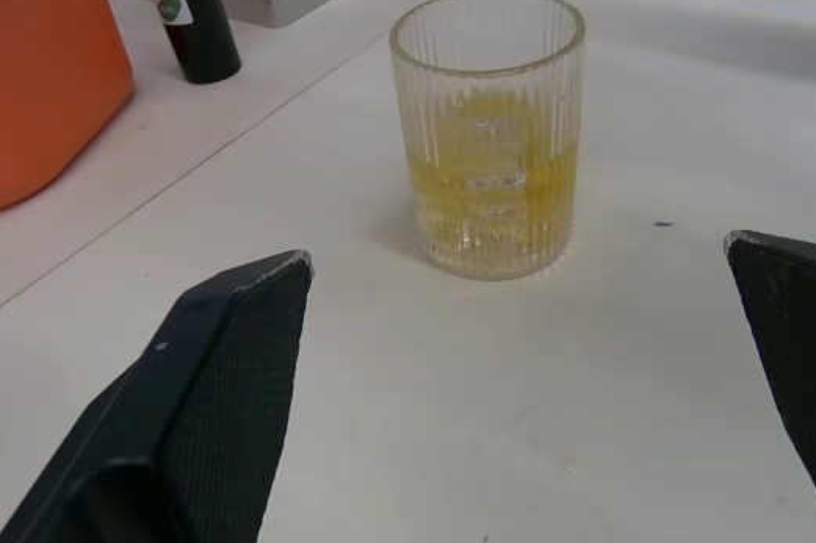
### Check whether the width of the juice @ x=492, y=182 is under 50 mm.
No

